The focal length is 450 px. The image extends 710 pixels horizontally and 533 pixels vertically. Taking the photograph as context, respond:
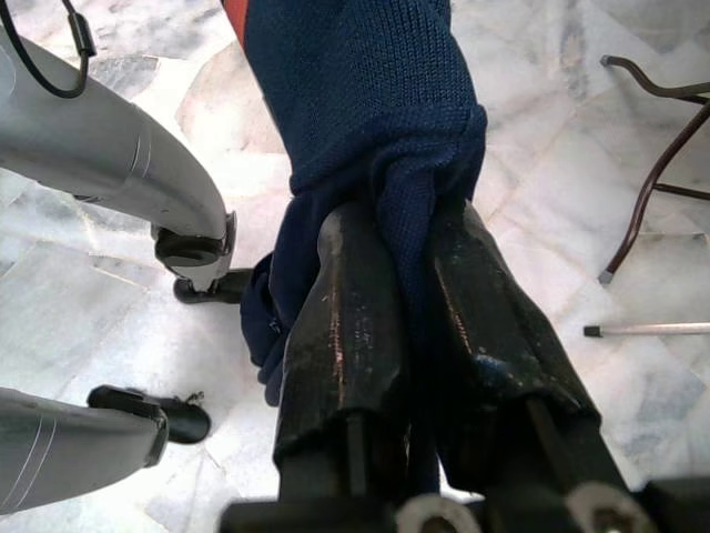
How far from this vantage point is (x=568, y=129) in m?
1.078

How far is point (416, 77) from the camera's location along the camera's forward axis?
0.075 m

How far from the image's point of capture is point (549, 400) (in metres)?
0.083

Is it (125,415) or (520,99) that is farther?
(520,99)

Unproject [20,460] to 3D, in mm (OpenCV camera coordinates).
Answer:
(-239, 143, 312)

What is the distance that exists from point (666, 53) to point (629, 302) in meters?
0.701

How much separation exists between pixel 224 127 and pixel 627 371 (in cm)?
101.5

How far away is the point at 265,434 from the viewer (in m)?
0.819

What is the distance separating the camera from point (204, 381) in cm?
83.1

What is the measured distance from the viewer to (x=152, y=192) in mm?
411

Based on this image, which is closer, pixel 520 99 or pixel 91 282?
pixel 91 282

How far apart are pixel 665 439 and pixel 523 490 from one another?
1098 mm

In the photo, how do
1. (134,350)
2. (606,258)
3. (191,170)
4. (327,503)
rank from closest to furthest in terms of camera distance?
(327,503) → (191,170) → (134,350) → (606,258)

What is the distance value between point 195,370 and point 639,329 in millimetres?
872

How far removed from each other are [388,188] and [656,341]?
1.128 m

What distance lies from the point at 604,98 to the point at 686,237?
0.391 meters

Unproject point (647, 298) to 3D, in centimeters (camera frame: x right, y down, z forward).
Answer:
(64.9, 8.9, 99.4)

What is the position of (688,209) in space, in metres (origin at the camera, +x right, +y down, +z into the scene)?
(0.794, -0.118, 1.066)

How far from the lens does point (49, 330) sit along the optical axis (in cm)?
82.5

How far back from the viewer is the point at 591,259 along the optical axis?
1.000 metres

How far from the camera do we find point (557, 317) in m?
0.959

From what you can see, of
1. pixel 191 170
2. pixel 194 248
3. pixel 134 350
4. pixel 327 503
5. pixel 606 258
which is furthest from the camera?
pixel 606 258

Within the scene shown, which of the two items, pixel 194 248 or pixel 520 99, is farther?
pixel 520 99
